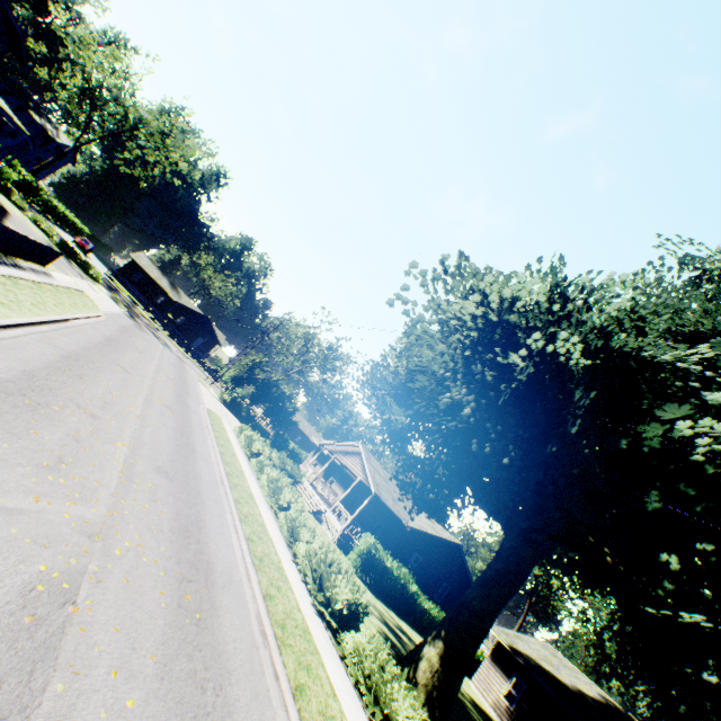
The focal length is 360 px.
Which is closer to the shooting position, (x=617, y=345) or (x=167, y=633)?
(x=167, y=633)

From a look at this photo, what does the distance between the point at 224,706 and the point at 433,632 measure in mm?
11272

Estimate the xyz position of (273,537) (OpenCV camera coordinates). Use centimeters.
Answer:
(-344, 698, 1419)

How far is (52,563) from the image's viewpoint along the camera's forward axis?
4.99 metres

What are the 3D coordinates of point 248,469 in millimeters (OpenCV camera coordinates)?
(-6612, 6413, 21266)

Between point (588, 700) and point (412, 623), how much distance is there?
35.0 feet

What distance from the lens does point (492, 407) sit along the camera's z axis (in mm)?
11719

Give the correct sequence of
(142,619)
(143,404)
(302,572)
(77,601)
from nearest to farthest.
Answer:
(77,601), (142,619), (302,572), (143,404)

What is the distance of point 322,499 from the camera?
106ft

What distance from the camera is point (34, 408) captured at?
7.78 m

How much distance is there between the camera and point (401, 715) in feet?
28.6

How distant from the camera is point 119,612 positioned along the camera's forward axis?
5.27m

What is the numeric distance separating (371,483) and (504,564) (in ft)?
44.3

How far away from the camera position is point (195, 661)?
18.7ft

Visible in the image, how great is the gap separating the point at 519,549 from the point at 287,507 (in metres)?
10.5

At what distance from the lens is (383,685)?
9.30m

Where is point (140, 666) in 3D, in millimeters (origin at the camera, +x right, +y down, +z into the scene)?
(-2950, 4096, 4828)

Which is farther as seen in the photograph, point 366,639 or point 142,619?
point 366,639

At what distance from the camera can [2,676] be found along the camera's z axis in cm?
350

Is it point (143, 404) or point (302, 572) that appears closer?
point (302, 572)

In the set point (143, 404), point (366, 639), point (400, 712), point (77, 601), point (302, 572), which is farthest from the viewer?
point (143, 404)

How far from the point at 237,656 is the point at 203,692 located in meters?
1.45

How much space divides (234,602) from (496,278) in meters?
11.9
